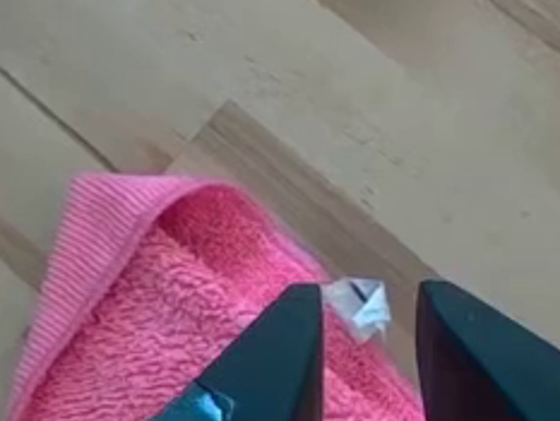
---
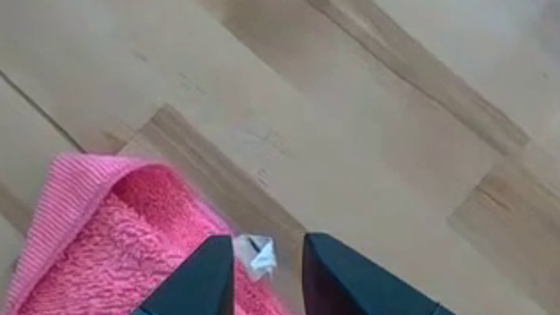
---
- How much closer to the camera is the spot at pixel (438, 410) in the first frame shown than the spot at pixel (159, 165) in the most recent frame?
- 148 millimeters
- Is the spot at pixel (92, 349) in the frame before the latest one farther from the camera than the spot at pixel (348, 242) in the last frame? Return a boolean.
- false
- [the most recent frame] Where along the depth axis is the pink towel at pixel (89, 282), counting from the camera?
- around 218 millimeters
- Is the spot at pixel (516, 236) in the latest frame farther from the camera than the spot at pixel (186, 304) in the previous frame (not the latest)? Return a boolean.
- true
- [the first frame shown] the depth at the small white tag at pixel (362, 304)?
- around 229 millimeters
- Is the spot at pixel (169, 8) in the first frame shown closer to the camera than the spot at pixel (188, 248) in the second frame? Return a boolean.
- false
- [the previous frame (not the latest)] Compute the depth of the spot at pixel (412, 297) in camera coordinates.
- around 249 millimeters
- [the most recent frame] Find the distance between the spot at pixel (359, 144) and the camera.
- around 269 millimeters
